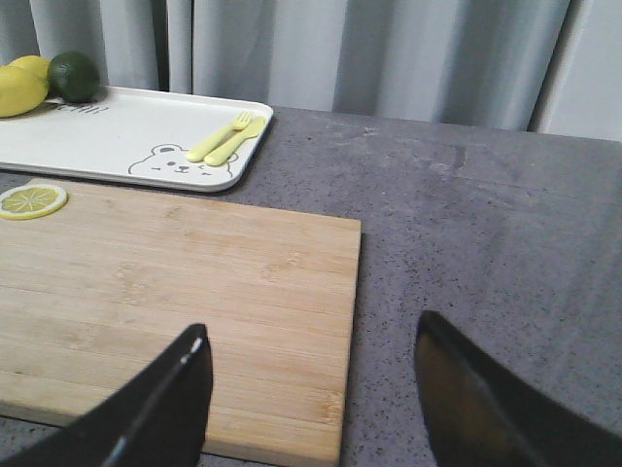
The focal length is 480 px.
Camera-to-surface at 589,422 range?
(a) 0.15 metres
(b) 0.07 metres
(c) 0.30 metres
(b) 0.07 metres

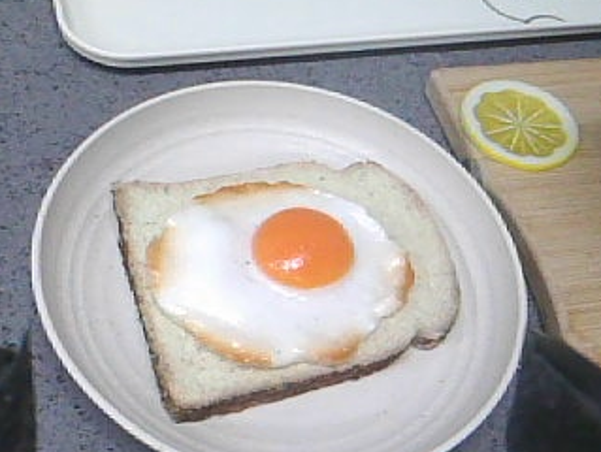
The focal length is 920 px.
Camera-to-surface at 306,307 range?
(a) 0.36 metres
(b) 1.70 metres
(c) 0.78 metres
(a) 0.36 metres

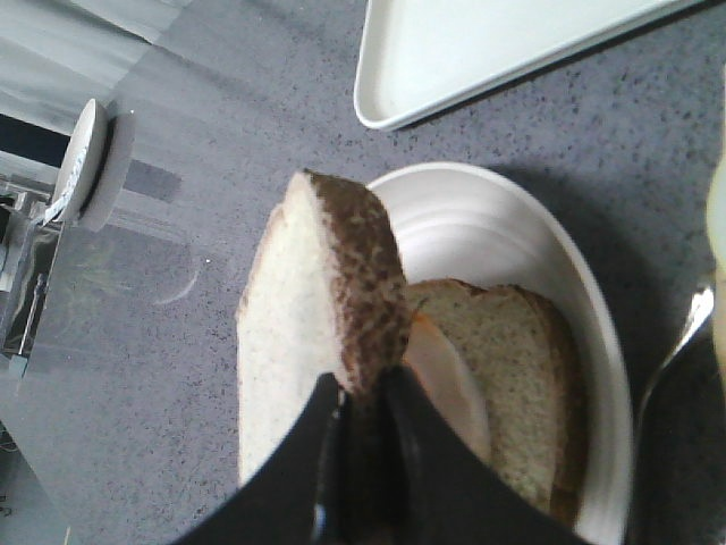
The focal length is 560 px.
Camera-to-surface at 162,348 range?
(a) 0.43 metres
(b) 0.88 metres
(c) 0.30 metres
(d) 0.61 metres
(a) 0.43 metres

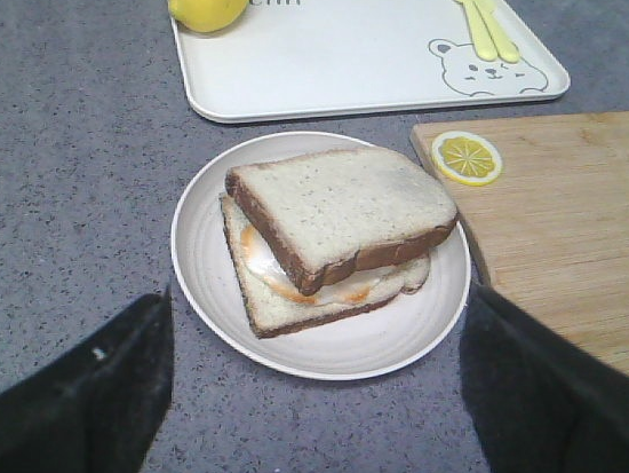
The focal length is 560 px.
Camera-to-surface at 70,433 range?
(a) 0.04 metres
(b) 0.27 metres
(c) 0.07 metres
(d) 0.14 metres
(c) 0.07 metres

